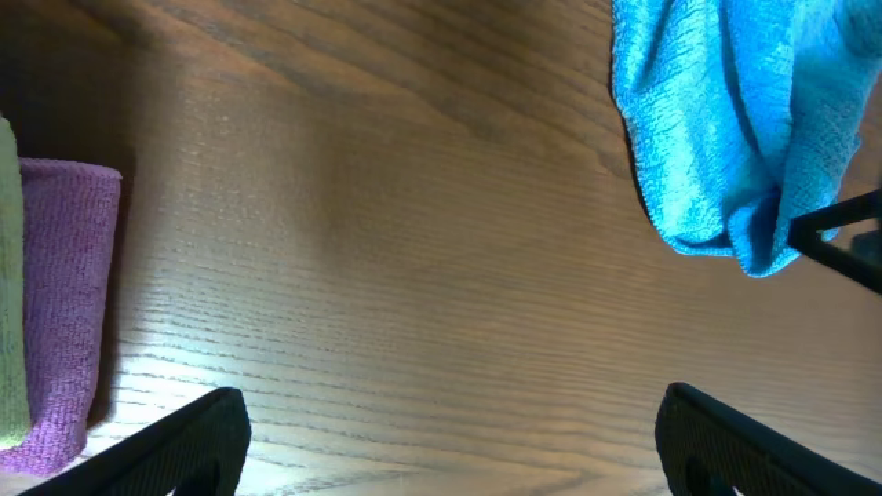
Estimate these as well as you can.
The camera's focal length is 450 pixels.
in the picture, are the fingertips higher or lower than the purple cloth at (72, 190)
lower

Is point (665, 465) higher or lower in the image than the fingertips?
lower

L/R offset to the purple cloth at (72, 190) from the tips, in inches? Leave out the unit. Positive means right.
-5.4

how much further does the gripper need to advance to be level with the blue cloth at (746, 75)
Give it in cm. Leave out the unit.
21.6

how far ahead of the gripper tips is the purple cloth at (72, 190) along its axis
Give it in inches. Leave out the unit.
3.4

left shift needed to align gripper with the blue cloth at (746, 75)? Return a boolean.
false

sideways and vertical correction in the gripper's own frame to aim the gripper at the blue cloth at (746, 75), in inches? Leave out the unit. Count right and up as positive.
7.2, 1.9

